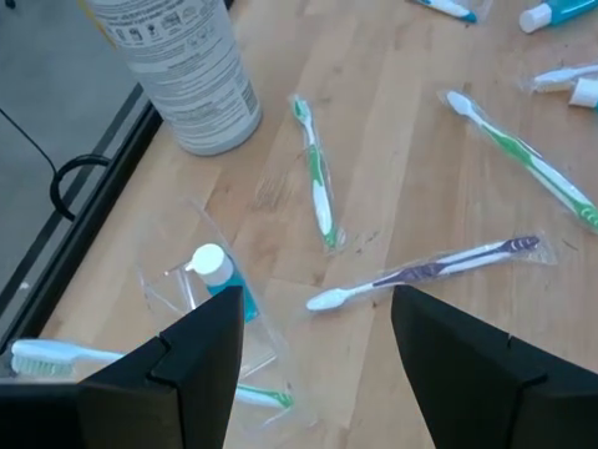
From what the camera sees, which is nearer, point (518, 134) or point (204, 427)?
point (204, 427)

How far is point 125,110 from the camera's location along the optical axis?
1919 millimetres

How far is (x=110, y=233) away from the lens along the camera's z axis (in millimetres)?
418

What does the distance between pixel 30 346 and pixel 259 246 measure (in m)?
0.205

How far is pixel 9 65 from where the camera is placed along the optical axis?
2.407 m

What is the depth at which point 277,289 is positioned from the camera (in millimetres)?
345

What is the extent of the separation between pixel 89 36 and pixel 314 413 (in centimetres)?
276.0

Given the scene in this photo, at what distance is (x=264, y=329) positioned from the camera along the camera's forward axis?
32.9 cm

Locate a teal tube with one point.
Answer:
[219,283]

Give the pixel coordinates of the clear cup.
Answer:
(171, 289)

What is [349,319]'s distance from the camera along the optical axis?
12.54 inches

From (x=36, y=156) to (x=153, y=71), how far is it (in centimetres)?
191.8

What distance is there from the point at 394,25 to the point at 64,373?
1.614 feet

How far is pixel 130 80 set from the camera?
203.6 cm

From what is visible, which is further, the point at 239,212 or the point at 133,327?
the point at 239,212

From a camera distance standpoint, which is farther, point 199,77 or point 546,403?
point 199,77

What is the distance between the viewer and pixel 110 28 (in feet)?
1.052

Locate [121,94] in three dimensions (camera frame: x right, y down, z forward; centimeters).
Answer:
(-89.9, -66.0, 199.8)

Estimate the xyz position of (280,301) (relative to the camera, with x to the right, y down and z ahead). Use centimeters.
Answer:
(-1.5, 6.4, 33.8)
